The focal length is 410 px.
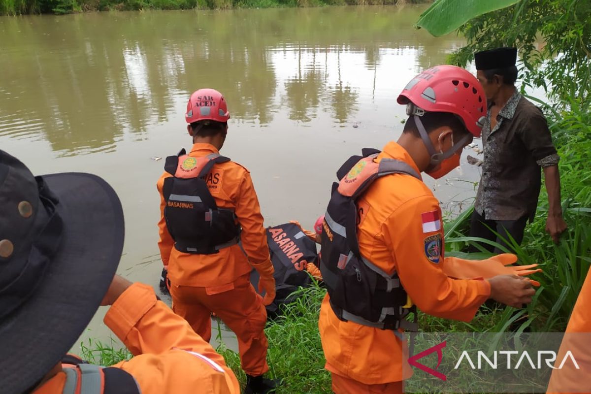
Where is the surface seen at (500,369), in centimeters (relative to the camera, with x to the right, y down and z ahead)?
(120, 101, 239)

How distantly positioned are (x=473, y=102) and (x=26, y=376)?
1.72 meters

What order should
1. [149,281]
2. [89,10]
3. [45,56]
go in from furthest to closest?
1. [89,10]
2. [45,56]
3. [149,281]

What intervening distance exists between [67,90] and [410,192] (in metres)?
10.7

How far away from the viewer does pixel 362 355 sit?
171 cm

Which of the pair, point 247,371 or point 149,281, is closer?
point 247,371

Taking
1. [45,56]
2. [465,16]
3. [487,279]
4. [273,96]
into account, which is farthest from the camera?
[45,56]

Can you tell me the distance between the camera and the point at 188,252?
8.38 ft

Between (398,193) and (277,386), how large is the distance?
172 cm

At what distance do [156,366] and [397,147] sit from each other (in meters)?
1.21

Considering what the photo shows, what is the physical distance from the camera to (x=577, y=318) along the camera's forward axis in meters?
1.11

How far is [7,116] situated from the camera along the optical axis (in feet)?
27.1

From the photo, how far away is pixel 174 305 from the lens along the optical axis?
2.75 m

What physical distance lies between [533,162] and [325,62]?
10.9m

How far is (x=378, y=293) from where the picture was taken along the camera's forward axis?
1.65 m

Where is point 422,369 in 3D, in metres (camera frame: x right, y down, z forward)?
(0.73, 0.99, 2.34)

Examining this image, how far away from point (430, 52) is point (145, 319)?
46.0 ft

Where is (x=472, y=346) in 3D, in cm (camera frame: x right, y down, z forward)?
(112, 95, 258)

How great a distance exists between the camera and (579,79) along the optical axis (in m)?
4.14

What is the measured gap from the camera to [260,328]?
8.66 ft

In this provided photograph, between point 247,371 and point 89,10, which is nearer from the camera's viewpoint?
point 247,371

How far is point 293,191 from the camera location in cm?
550

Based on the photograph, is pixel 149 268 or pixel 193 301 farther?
pixel 149 268
